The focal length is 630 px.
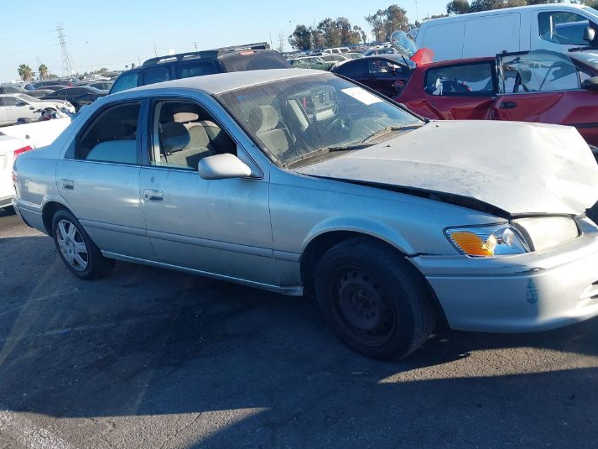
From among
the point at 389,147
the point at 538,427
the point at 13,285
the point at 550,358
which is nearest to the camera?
the point at 538,427

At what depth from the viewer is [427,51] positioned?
11.4 metres

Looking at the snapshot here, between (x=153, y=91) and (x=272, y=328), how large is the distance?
6.56ft

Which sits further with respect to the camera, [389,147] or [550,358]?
[389,147]

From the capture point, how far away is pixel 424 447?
9.28ft

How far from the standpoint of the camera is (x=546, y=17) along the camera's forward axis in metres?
11.6

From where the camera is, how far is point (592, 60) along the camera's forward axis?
7364mm

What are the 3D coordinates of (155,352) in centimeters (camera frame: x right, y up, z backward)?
(-95, -85, -417)

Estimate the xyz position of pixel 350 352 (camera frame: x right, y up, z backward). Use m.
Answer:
(0.31, -0.77, -3.80)

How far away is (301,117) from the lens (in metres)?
4.42

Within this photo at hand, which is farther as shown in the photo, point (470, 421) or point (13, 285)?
point (13, 285)

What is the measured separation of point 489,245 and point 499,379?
0.76 m

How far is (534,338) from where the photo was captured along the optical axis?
3.68 metres

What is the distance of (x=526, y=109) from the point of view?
7445 millimetres

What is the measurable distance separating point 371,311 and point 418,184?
780 mm

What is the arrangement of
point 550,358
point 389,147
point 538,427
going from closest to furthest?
1. point 538,427
2. point 550,358
3. point 389,147

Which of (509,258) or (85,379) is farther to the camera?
(85,379)

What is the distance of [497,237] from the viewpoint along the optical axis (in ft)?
10.2

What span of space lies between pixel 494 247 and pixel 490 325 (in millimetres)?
409

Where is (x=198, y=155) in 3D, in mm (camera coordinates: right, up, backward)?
(-708, 484, -4481)

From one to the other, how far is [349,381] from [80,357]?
192cm

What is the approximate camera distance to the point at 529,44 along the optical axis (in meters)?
11.8

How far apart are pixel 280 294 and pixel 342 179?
159cm
